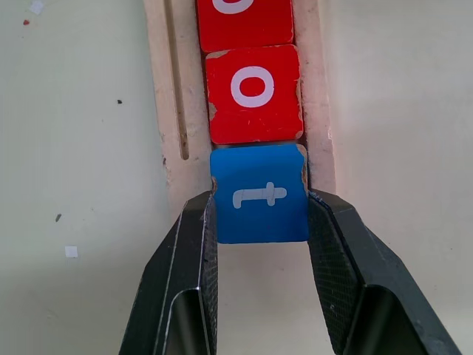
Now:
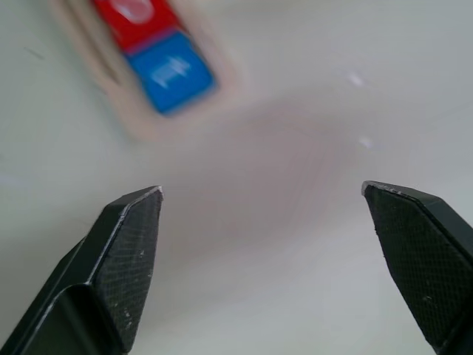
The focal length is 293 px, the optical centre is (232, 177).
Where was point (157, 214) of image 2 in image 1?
on the gripper
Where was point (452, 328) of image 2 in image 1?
on the gripper
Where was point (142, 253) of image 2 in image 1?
on the gripper
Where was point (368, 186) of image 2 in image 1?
on the gripper
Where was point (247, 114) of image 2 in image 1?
[395, 205]
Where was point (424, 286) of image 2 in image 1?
on the gripper
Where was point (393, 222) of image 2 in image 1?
on the gripper
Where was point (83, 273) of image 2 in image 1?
on the gripper
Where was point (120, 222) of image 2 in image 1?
on the gripper
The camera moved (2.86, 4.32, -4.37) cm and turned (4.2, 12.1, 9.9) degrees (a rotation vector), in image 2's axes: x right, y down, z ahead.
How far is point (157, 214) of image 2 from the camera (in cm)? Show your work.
Match in image 1: it moves with the camera, so can't triangulate
Estimated depth ≈ 10.0 cm
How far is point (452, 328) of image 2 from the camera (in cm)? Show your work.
Match in image 1: it moves with the camera, so can't triangulate
Estimated depth ≈ 6.3 cm
